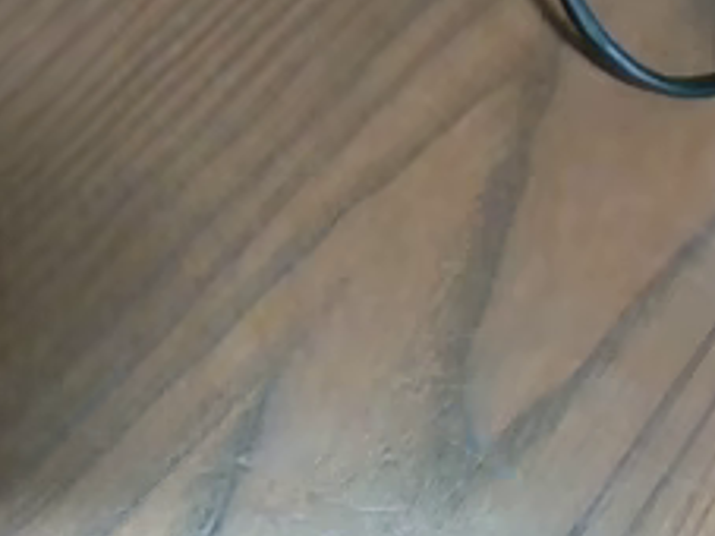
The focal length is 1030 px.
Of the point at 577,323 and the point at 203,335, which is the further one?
the point at 577,323

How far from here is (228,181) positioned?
0.715 feet

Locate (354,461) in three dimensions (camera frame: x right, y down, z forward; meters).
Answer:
(-0.001, 0.042, 0.218)

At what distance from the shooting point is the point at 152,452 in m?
0.202

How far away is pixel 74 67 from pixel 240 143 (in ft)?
0.123

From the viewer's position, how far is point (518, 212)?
0.244 metres

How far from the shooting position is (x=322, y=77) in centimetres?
23.1

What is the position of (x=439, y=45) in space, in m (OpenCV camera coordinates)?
(0.019, -0.051, 0.244)

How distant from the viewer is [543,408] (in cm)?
23.8

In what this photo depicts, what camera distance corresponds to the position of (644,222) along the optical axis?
257 mm

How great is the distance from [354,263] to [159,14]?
2.64 inches

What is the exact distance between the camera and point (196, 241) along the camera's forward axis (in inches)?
8.40

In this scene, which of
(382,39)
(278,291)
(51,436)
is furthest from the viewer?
(382,39)

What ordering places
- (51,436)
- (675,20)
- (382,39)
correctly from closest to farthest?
1. (51,436)
2. (382,39)
3. (675,20)

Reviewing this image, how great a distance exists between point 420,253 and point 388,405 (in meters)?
0.035

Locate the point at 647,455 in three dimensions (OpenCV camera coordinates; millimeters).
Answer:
(70, 45, 246)

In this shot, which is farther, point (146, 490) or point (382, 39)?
point (382, 39)

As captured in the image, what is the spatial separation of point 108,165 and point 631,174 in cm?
12.8

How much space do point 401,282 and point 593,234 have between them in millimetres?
53

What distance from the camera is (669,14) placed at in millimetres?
272

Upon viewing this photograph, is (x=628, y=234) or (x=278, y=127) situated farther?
(x=628, y=234)

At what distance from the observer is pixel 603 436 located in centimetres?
24.2

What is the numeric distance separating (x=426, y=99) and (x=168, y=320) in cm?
8.0
